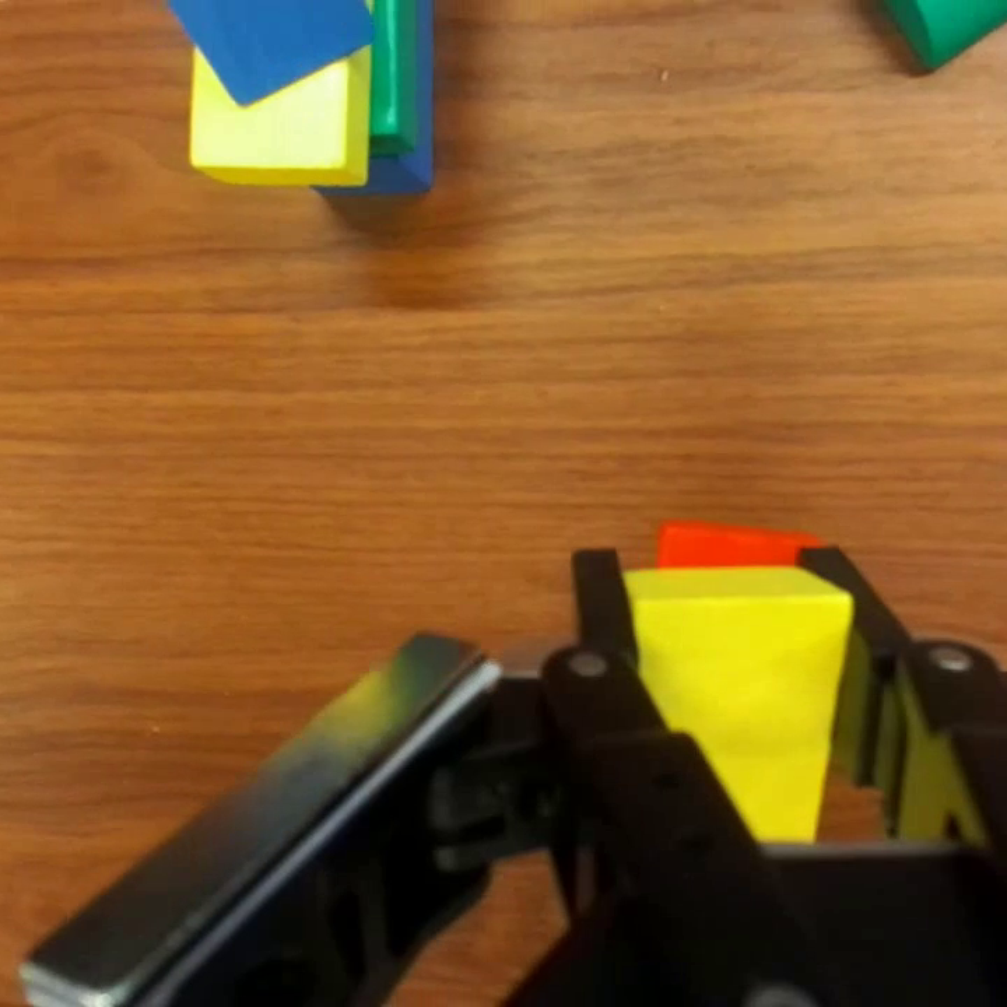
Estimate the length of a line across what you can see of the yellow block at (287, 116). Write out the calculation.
Real span ≈ 3.3 cm
Opposite edges: (192, 116), (368, 116)
Span in pixels = 368 - 192 = 176 px
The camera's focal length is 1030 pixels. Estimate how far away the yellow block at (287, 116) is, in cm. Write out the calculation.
Depth = focal length · real span / span in pixels = 1030 · 3.3 / 176 = 19.3 cm
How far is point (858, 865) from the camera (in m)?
0.096
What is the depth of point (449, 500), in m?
0.263
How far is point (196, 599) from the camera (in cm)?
27.7
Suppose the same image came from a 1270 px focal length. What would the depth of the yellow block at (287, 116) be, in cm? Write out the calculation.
Depth = focal length · real span / span in pixels = 1270 · 3.3 / 176 = 23.8 cm
